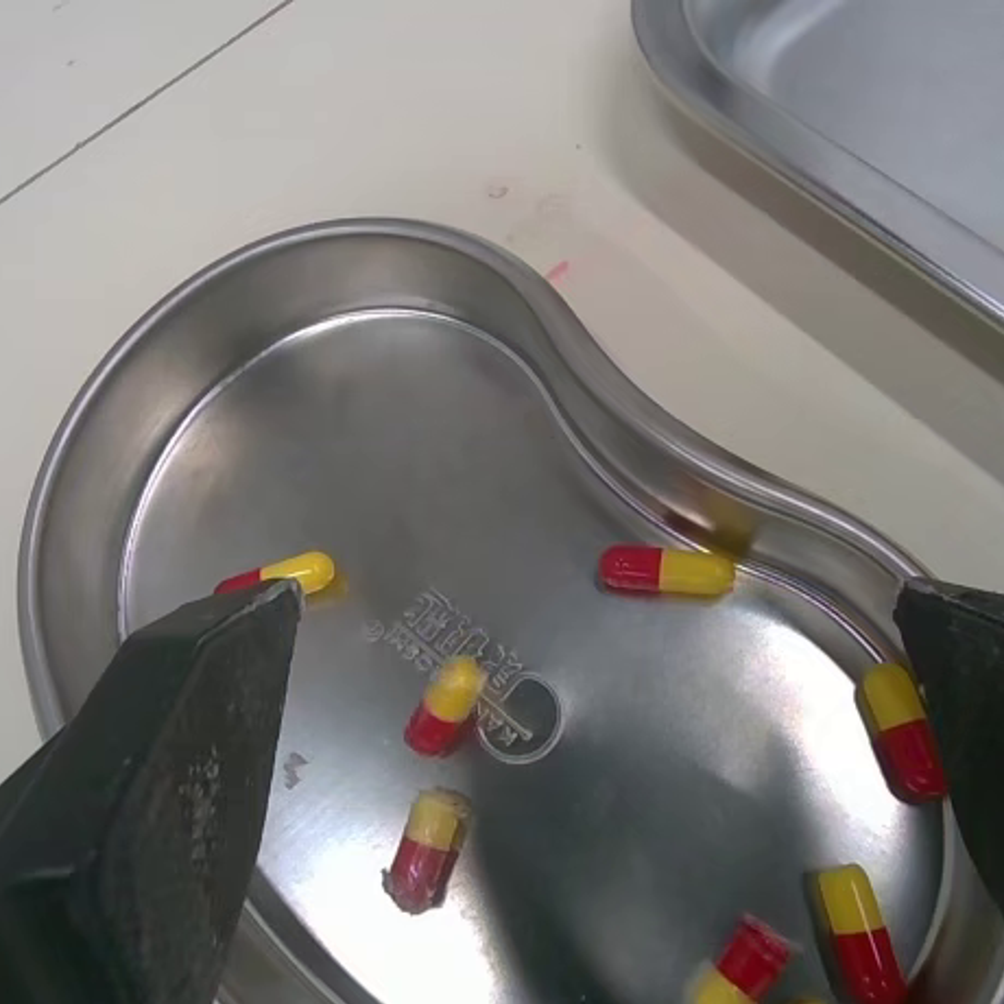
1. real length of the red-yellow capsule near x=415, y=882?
0.8 inches.
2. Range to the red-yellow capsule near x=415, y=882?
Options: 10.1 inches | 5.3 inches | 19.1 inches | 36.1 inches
5.3 inches
